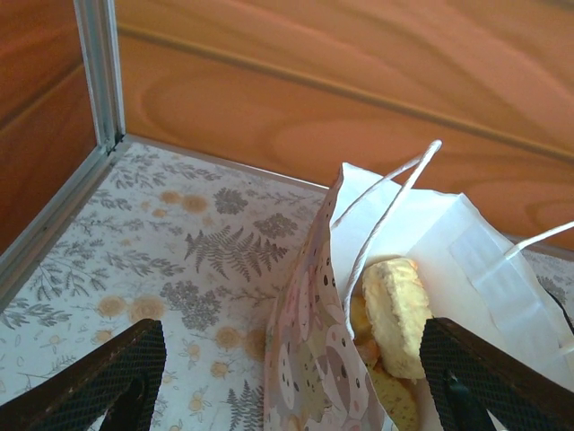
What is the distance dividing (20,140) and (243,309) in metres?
0.364

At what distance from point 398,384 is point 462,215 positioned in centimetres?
16.4

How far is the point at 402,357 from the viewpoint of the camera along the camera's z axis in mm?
307

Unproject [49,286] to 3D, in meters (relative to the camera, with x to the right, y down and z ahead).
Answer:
(-0.289, 0.088, 0.421)

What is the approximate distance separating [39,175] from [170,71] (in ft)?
0.850

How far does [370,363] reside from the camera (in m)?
0.322

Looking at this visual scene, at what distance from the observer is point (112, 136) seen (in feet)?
2.143

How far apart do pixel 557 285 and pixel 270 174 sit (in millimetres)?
582

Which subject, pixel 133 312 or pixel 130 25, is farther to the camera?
pixel 130 25

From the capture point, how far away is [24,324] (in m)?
0.386

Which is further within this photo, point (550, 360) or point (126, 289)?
point (126, 289)

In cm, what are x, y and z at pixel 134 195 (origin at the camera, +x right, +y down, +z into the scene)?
(-24.1, -3.0, 54.9)

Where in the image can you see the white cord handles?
(398, 199)

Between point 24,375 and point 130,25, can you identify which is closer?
point 24,375

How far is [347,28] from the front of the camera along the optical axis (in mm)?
508

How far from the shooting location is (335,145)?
2.130 ft

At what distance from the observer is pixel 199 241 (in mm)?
522

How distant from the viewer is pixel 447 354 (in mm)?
81
